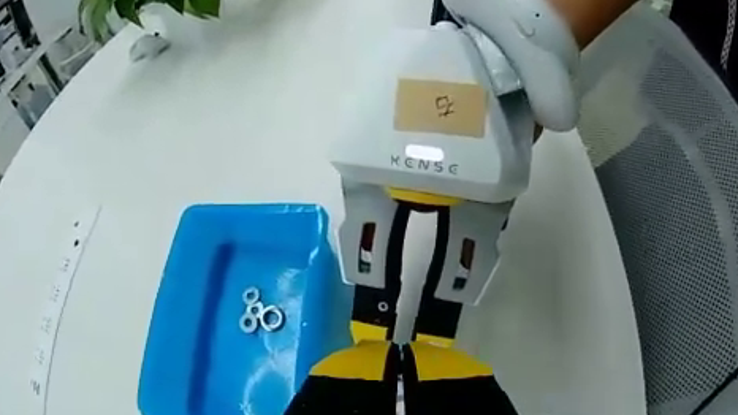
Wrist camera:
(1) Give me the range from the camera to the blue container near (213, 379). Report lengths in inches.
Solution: 7.6 inches
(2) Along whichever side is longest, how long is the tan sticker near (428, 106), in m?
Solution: 0.025 metres
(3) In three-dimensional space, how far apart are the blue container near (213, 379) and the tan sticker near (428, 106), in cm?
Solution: 24.2 centimetres
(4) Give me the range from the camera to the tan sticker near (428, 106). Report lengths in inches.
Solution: 3.6 inches
